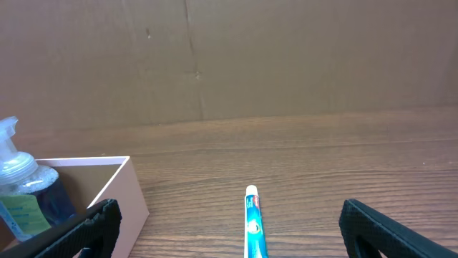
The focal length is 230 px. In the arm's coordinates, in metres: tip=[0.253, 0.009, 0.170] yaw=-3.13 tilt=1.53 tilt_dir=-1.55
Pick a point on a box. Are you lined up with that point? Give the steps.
Box: at (99, 178)
Going straight down, the gripper lands: below the image
Error right in the image ≈ -0.194 m
Error up in the image ≈ 0.189 m
Image right, in the arm's axes = (cos(yaw), sin(yaw)) = (cos(-3.13), sin(-3.13)) = (-1.000, -0.012)
Image up, in the arm's axes = (-sin(yaw), cos(yaw)) = (0.012, -1.000)
Move = error right * image right + error up * image up = -0.194 * (-1.000, -0.012) + 0.189 * (0.012, -1.000) = (0.196, -0.187) m
Goal = tip + move = (0.253, 0.009) + (0.196, -0.187) = (0.449, -0.178) m
Distance to move = sqrt(0.196^2 + (-0.187)^2) = 0.271 m
Lined up (within 0.02 m)? 0.271 >= 0.02, so no
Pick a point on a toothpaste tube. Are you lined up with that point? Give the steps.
Toothpaste tube: at (255, 240)
Going straight down, the gripper lands: below the image
Error right in the image ≈ 0.017 m
Error up in the image ≈ 0.116 m
Image right, in the arm's axes = (cos(yaw), sin(yaw)) = (cos(-3.13), sin(-3.13)) = (-1.000, -0.012)
Image up, in the arm's axes = (-sin(yaw), cos(yaw)) = (0.012, -1.000)
Move = error right * image right + error up * image up = 0.017 * (-1.000, -0.012) + 0.116 * (0.012, -1.000) = (-0.016, -0.116) m
Goal = tip + move = (0.253, 0.009) + (-0.016, -0.116) = (0.237, -0.107) m
Distance to move = sqrt((-0.016)^2 + (-0.116)^2) = 0.117 m
Lined up (within 0.02 m)? 0.117 >= 0.02, so no
